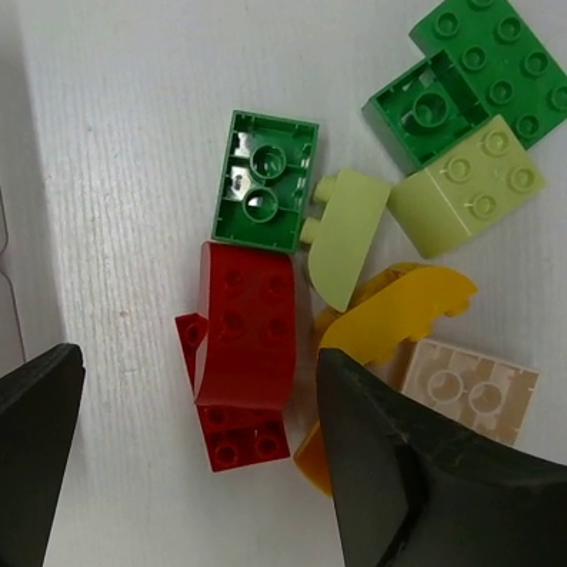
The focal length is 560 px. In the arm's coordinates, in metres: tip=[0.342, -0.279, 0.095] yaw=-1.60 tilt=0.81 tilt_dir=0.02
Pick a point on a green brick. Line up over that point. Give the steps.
Green brick: pixel (270, 149)
Going straight down, the gripper lands at: (208, 339)
Error right in the image ≈ 0.021 m
Error up in the image ≈ 0.067 m
Image right, in the arm's axes = (cos(yaw), sin(yaw)) = (cos(-1.60), sin(-1.60)) = (-0.029, -1.000)
Image up, in the arm's axes = (-sin(yaw), cos(yaw)) = (1.000, -0.029)
Move = error right × image right + error up × image up = 0.021 × (-0.029, -1.000) + 0.067 × (1.000, -0.029) = (0.066, -0.023) m
New position = tip + move = (0.342, -0.279) + (0.066, -0.023) = (0.408, -0.302) m
Length of the move = √(0.066² + (-0.023)²) = 0.070 m
Lined up to begin with (within 0.02 m)? 0.070 ≥ 0.02, so no
